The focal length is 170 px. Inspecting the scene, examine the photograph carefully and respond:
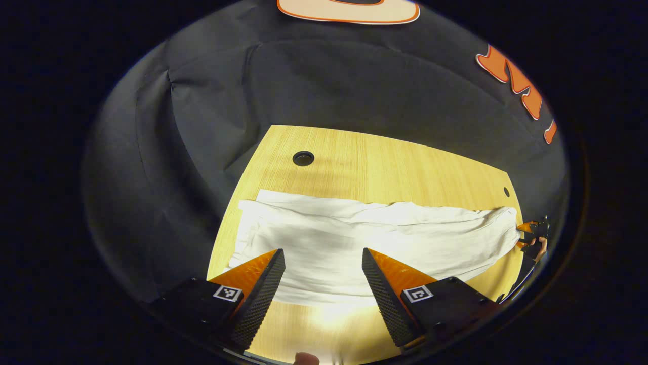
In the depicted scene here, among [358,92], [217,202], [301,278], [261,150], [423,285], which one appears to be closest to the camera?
[423,285]

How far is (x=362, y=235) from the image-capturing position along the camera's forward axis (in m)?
0.277

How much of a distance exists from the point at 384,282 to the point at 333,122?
44.7 cm

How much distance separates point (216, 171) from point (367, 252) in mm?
456

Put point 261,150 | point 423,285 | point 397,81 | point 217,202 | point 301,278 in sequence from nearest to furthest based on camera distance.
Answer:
point 423,285 < point 301,278 < point 397,81 < point 261,150 < point 217,202

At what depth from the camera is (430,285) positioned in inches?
2.38

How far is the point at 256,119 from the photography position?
0.397 m

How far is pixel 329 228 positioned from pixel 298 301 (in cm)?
16.4

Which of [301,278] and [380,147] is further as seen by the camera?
[380,147]

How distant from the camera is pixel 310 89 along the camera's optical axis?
1.102ft

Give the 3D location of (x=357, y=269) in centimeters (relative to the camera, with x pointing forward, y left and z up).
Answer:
(24.2, -5.8, -16.7)

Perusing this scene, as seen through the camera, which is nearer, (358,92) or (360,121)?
(358,92)

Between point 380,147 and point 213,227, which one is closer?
point 380,147

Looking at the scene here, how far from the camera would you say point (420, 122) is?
37.5 cm

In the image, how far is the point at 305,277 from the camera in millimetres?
230

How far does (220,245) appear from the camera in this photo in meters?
0.244

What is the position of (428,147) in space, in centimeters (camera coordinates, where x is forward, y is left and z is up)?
(45.2, -35.3, 14.5)

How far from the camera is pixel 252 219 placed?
27.9 centimetres

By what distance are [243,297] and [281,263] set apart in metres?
0.069

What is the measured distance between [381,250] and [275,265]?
22.0 centimetres

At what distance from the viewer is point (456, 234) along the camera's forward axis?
267 mm

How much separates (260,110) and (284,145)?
0.454 ft

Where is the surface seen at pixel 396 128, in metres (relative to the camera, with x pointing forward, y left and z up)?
(0.418, -0.215, 0.192)
